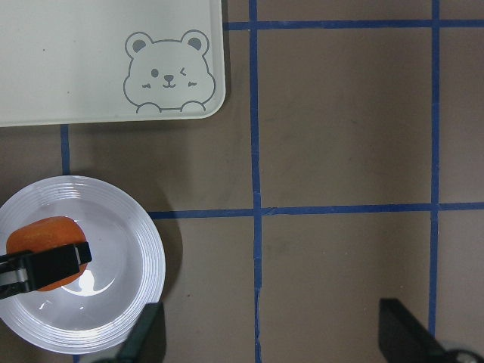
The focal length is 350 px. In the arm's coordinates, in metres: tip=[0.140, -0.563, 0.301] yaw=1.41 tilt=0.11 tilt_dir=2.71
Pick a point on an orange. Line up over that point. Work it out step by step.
Orange: pixel (51, 232)
Where the gripper would land: (247, 224)
Gap right in the image ≈ -0.186 m
Gap up in the image ≈ 0.014 m, ignoring height (the point only appears below the landing spot because of the viewpoint)
Image right, in the arm's axes = (cos(yaw), sin(yaw)) = (cos(1.41), sin(1.41)) = (0.160, 0.987)
Image up, in the arm's axes = (-sin(yaw), cos(yaw)) = (-0.987, 0.160)
Move = gap right · image right + gap up · image up = -0.186 · (0.160, 0.987) + 0.014 · (-0.987, 0.160) = (-0.044, -0.181) m
Target = tip + move = (0.140, -0.563) + (-0.044, -0.181) = (0.096, -0.744) m
Distance to move = √((-0.044)² + (-0.181)²) = 0.186 m
Lined up before moving (within 0.02 m)? 0.186 ≥ 0.02, so no
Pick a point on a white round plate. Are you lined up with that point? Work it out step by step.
White round plate: pixel (88, 315)
Where the gripper would land: (247, 224)
Gap right in the image ≈ -0.210 m
Gap up in the image ≈ -0.112 m
Image right, in the arm's axes = (cos(yaw), sin(yaw)) = (cos(1.41), sin(1.41)) = (0.160, 0.987)
Image up, in the arm's axes = (-sin(yaw), cos(yaw)) = (-0.987, 0.160)
Move = gap right · image right + gap up · image up = -0.210 · (0.160, 0.987) + (-0.112) · (-0.987, 0.160) = (0.077, -0.225) m
Target = tip + move = (0.140, -0.563) + (0.077, -0.225) = (0.217, -0.788) m
Distance to move = √(0.077² + (-0.225)²) = 0.238 m
Lined up (within 0.02 m)? 0.238 ≥ 0.02, so no
